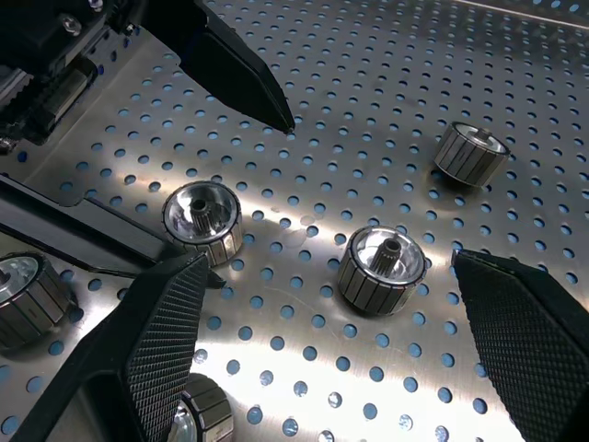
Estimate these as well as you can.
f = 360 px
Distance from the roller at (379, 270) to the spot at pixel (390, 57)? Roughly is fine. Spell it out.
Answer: twenty-two centimetres
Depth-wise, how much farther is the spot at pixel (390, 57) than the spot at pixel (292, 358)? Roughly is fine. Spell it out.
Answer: fourteen centimetres
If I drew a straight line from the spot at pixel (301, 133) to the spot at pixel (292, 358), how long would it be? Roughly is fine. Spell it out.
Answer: fifteen centimetres
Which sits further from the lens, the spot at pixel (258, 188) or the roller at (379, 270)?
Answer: the spot at pixel (258, 188)
